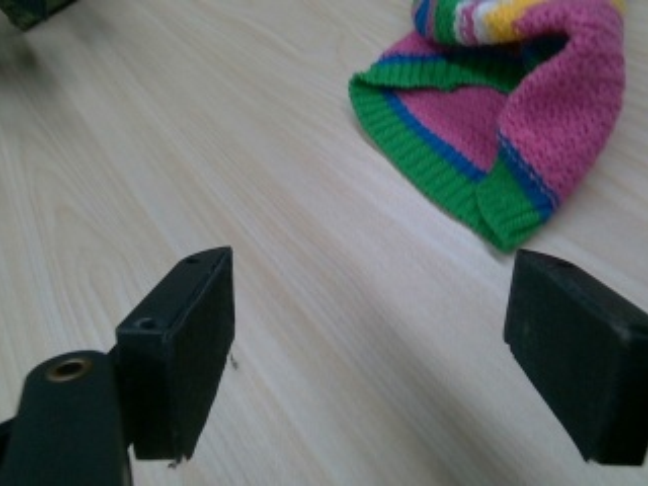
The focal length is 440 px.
Query: Estimate the distance between the camera and the surface at [515, 37].
1. 24.5 cm 2. 15.3 cm 3. 39.4 cm 4. 63.4 cm
Result: 2.
Query: Estimate the distance between the camera and the surface at [71, 270].
1. 38.4 cm 2. 68.9 cm 3. 21.4 cm 4. 123.7 cm
Result: 3.
Query: Estimate the distance between the camera and the surface at [205, 59].
1. 26.9 cm 2. 18.9 cm
Result: 1.
Query: Estimate the distance between the camera and the surface at [482, 106].
1. 19.4 cm 2. 41.2 cm
Result: 1.
